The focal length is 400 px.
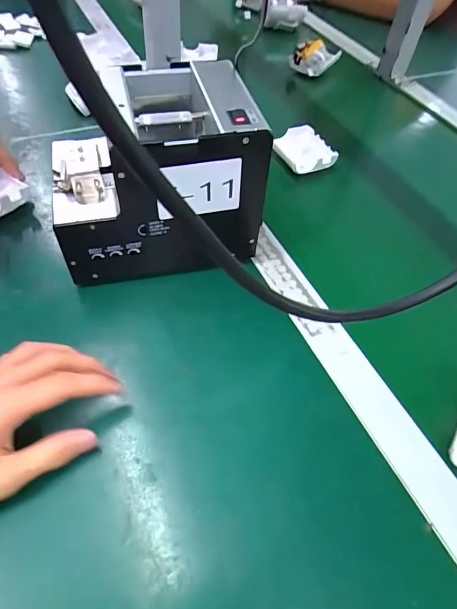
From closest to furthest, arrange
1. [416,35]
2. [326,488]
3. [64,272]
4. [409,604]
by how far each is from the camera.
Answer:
[409,604], [326,488], [64,272], [416,35]

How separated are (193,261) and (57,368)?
165 millimetres

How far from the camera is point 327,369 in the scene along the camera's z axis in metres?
0.360

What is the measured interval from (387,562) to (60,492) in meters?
0.232

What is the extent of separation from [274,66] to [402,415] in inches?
31.48

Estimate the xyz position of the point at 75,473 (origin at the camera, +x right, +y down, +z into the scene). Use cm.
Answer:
(-11.1, 12.2, 28.8)

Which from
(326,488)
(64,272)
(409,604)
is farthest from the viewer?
(64,272)

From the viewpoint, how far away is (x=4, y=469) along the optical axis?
0.254 metres

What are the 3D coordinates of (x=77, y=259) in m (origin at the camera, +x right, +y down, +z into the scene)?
(-0.134, -0.040, 0.356)

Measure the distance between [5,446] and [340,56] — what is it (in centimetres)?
76.5

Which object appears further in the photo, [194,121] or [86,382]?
[194,121]

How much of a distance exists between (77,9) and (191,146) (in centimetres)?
78.1

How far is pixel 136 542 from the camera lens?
0.875 feet

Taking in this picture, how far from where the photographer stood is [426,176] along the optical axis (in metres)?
0.739

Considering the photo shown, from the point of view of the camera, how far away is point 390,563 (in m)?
0.275

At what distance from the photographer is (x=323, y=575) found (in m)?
0.275

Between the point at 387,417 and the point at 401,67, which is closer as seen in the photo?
the point at 387,417

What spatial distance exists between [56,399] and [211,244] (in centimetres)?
19.1

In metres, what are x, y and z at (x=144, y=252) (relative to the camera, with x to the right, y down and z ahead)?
(-0.078, -0.048, 0.371)

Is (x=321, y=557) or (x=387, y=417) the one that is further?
(x=387, y=417)

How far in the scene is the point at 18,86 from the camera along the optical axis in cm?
63.0

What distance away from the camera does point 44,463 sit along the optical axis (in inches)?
10.61

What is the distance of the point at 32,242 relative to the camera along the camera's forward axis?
1.413 ft
